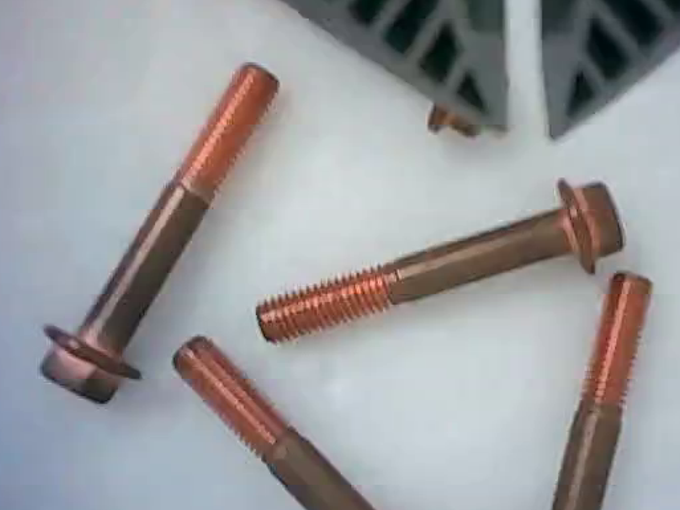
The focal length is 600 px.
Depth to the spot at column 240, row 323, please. Somewhere near 282 mm.
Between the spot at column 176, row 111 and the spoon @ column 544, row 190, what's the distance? I'd need a view that shows the spoon, and this one doesn't.
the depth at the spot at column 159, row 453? Somewhere near 280 mm.
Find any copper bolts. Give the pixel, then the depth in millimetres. column 442, row 265, 254 mm
